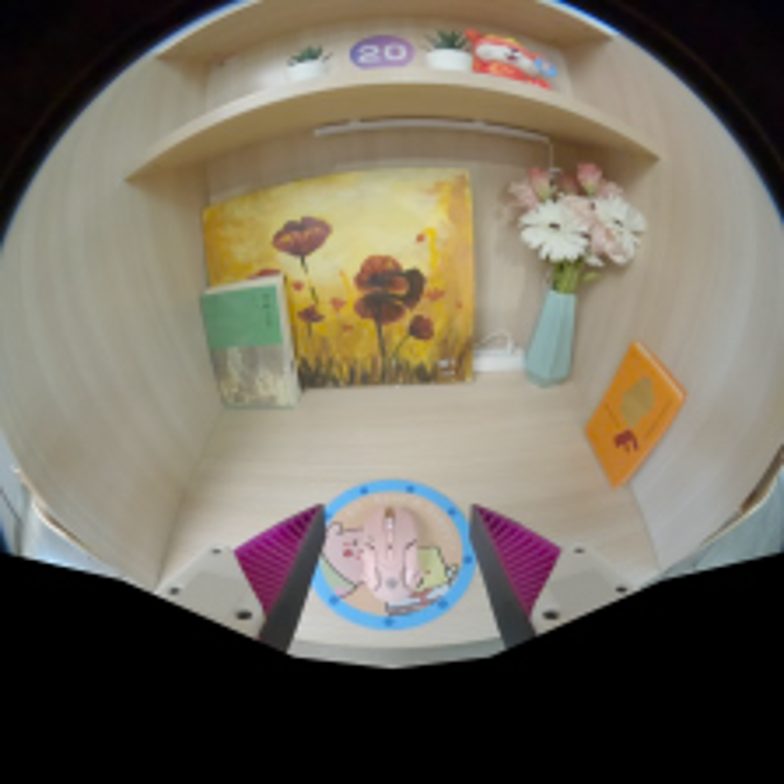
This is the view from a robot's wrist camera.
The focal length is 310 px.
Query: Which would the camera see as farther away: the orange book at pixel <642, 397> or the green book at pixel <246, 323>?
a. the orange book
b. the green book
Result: b.
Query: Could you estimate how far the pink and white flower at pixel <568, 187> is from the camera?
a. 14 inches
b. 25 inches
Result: a.
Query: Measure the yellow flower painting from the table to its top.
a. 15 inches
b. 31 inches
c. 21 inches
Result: a.
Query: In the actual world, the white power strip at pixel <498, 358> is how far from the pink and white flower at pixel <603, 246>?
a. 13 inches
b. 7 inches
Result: a.
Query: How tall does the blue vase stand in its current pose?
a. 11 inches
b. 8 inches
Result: b.
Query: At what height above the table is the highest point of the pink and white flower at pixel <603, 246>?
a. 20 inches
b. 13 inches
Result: b.
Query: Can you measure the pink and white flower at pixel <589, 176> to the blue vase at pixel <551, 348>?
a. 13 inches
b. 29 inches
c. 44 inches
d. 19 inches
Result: a.
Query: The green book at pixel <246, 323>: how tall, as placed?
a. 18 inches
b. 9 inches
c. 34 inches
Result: b.
